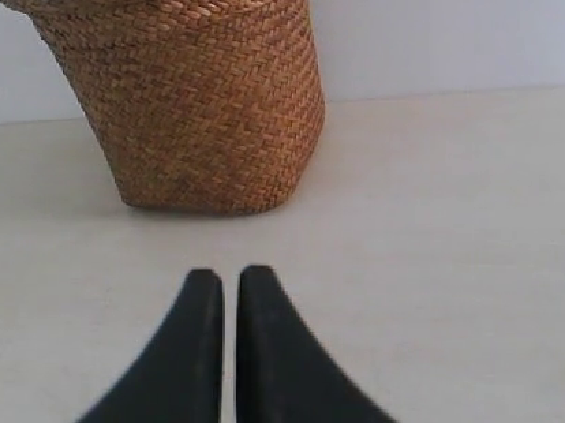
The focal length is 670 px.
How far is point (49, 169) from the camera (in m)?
0.745
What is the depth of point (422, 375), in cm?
38.2
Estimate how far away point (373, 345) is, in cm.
41.0
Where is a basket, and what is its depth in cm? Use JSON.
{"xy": [178, 42], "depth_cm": 46.6}
